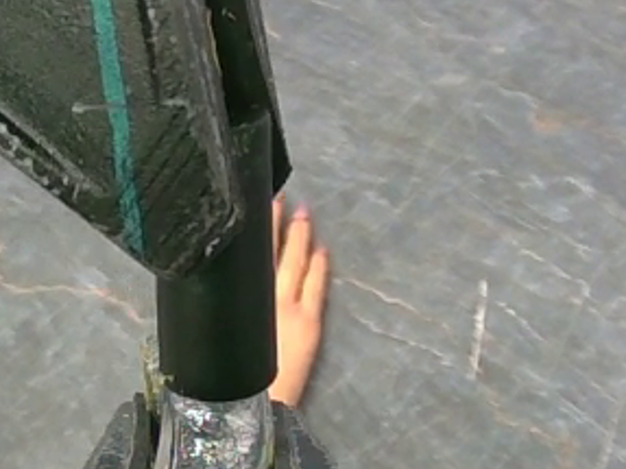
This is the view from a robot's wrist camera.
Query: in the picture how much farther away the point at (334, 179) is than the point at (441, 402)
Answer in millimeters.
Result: 112 millimeters
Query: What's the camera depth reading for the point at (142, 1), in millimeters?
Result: 84 millimeters
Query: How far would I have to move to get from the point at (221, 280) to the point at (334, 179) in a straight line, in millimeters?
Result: 488 millimeters
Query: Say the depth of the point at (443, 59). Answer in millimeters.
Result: 649 millimeters
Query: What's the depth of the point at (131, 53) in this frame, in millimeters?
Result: 86 millimeters
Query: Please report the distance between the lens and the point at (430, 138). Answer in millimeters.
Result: 602 millimeters
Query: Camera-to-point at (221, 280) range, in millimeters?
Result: 103 millimeters
